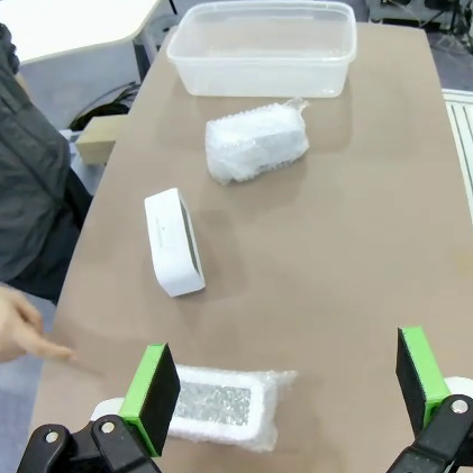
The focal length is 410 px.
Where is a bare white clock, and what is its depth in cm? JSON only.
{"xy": [174, 242], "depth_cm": 49.2}
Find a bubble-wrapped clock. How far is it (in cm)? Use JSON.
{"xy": [218, 408], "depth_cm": 40.3}
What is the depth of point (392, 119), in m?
0.682
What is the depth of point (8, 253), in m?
0.602
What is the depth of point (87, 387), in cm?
46.9
